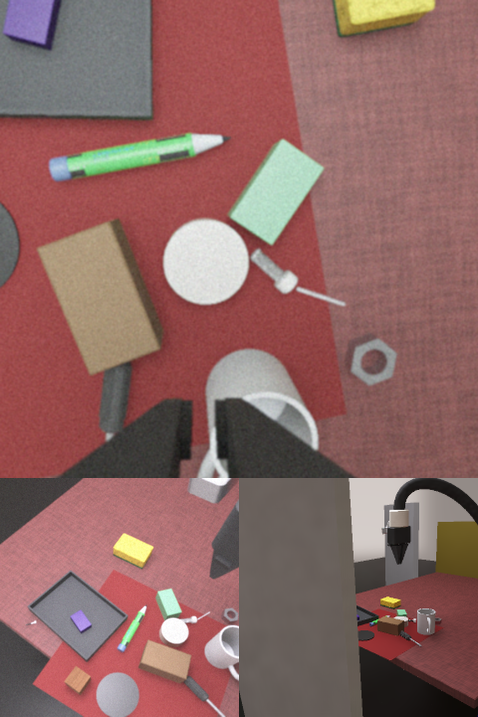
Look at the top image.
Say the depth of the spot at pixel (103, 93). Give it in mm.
About 348 millimeters from the camera.
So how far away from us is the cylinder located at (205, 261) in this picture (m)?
Looks like 0.343 meters.
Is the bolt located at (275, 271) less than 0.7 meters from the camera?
Yes.
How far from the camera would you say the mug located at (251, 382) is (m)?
Approximately 0.315 meters.
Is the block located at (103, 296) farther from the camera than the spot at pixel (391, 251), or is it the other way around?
Looks like the spot at pixel (391, 251).
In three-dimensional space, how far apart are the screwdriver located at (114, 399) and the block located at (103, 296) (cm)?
Roughly 8.8 centimeters.
